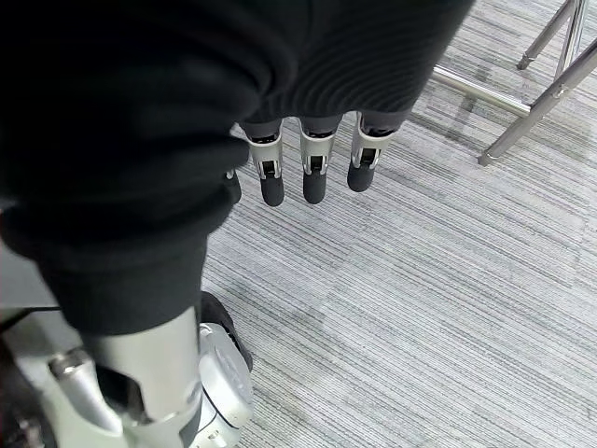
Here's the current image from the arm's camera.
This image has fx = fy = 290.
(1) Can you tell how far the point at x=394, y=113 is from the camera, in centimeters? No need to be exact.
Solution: 8 cm
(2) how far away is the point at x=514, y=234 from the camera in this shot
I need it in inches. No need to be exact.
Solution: 26 in
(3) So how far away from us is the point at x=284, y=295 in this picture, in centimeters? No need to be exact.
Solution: 59 cm
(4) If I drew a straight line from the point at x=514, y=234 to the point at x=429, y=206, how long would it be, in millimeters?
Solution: 194 mm
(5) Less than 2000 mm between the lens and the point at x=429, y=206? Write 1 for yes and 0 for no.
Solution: 1
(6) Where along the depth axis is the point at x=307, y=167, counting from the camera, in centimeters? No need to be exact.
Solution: 15 cm
